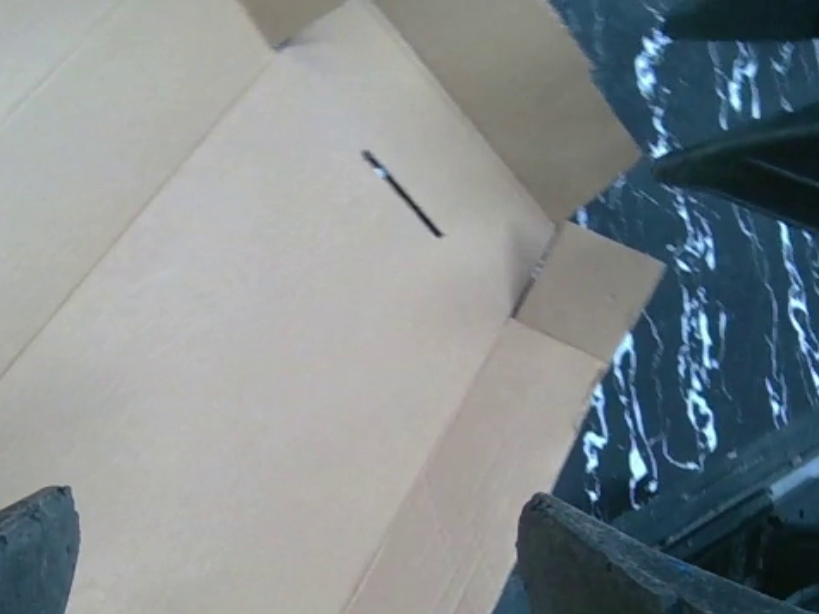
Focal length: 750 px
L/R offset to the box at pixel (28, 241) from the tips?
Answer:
10.4 centimeters left, approximately.
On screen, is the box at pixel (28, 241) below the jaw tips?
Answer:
No.
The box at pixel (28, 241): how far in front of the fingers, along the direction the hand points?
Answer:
15.1 centimeters.
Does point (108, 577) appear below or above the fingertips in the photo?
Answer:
Point (108, 577) appears below the fingertips in the photo.
